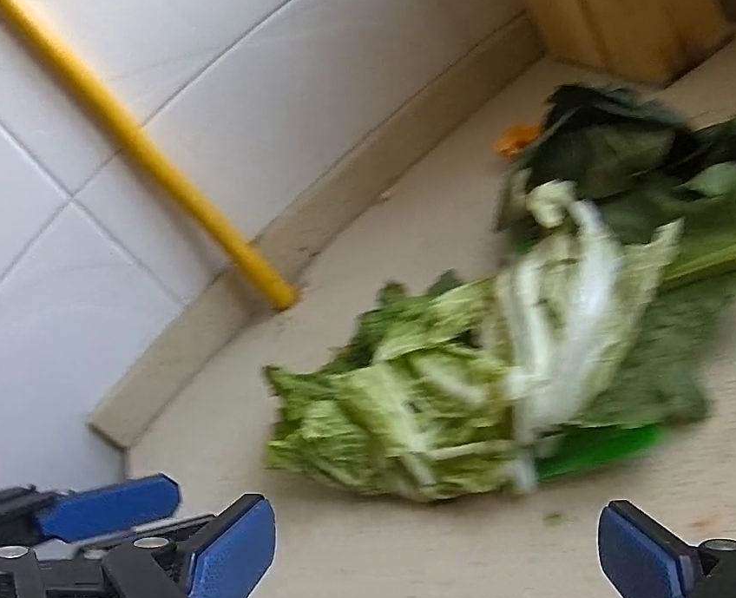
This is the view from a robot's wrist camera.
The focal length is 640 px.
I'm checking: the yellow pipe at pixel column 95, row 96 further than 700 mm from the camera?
no
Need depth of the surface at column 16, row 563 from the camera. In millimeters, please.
As far as I can tell, the surface at column 16, row 563 is 81 mm from the camera.
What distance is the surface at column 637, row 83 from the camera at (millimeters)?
The estimated depth of the surface at column 637, row 83 from the camera is 408 mm.
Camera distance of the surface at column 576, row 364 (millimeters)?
In this image, the depth of the surface at column 576, row 364 is roughly 238 mm.
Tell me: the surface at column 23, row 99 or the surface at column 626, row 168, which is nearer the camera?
The nearer to the camera, of the surface at column 23, row 99 and the surface at column 626, row 168, is the surface at column 626, row 168.
